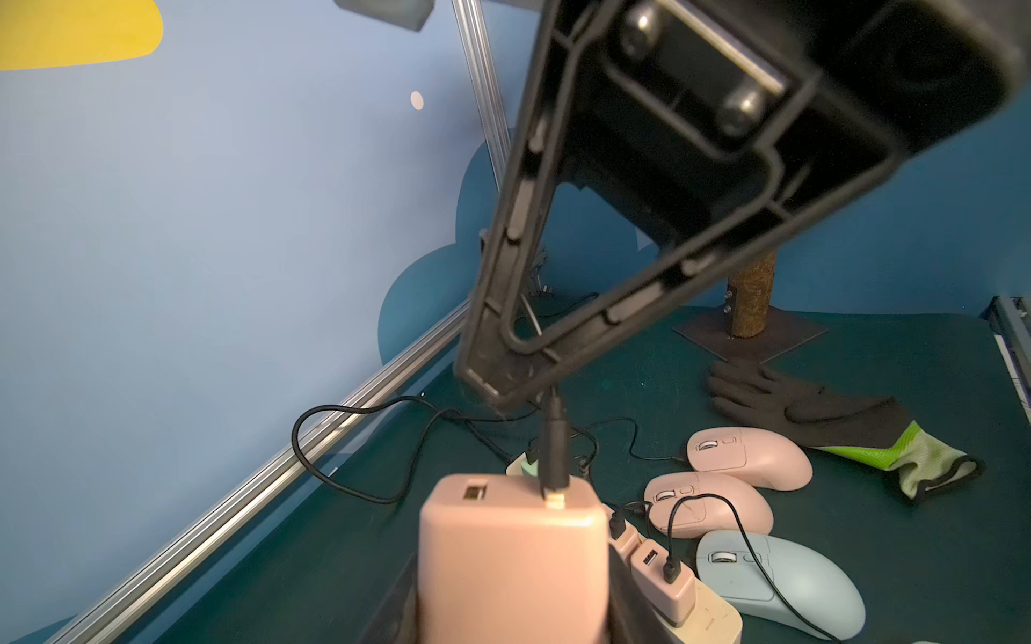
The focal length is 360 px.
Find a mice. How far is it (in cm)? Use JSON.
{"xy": [747, 455], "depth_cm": 35.7}
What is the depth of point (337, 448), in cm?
51.6
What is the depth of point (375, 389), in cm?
53.4
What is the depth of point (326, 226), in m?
0.48
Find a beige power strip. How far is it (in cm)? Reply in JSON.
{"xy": [707, 622], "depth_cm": 26.5}
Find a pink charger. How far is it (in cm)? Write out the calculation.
Location: (509, 557)
Endpoints: (417, 558), (608, 558)
Apparent span = 608 - 417 = 191 px
Actual span ≈ 4.0 cm
Depth = focal length · actual span / apparent span = 360 · 4.0 / 191 = 7.5 cm
